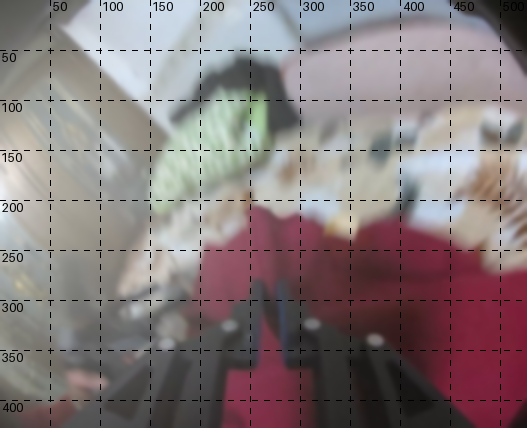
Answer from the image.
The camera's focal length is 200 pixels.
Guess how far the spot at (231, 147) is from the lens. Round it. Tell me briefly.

About 40 centimetres from the camera.

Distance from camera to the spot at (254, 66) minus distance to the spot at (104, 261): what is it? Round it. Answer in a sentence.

Depth difference is -49 centimetres.

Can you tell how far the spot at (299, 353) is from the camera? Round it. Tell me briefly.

Close to 6 centimetres.

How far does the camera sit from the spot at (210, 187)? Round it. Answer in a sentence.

I'd say 53 centimetres.

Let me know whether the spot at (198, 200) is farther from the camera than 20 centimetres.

Yep.

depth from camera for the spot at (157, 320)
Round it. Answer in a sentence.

I'd estimate 15 centimetres.

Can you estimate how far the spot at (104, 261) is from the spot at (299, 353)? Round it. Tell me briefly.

Roughly 122 centimetres.

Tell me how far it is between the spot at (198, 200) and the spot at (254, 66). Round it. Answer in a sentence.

I get 39 centimetres.

